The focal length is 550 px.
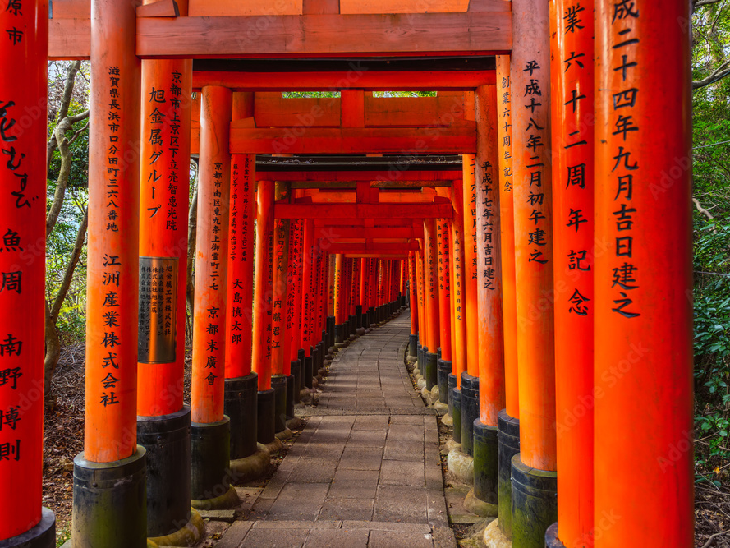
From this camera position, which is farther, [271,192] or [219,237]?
[271,192]

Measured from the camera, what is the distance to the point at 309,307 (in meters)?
12.9

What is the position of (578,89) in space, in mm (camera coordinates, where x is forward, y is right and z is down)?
(2533, 980, -848)

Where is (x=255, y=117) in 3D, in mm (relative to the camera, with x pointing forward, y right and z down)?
(6935, -1369, -1966)

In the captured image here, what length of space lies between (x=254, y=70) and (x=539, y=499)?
4.50m

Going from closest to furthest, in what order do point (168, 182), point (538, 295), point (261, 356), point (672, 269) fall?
point (672, 269)
point (538, 295)
point (168, 182)
point (261, 356)

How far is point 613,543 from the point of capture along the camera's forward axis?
1.95 metres

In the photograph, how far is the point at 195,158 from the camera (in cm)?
786

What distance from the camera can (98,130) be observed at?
12.1 ft

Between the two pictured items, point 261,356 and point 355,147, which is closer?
point 355,147

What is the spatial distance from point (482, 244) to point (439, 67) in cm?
170

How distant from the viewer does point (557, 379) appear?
2700mm

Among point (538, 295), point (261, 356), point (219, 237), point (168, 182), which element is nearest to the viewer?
point (538, 295)

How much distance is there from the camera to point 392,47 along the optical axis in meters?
3.59

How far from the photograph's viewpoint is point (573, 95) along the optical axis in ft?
8.32

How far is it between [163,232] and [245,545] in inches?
101

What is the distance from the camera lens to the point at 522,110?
11.5 ft

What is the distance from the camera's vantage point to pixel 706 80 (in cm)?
609

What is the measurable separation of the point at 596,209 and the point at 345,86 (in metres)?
3.85

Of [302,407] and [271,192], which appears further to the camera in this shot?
[302,407]

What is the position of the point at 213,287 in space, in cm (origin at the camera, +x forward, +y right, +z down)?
(537, -147, 13)

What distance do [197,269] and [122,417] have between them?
6.53 ft

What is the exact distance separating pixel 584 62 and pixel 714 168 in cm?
545
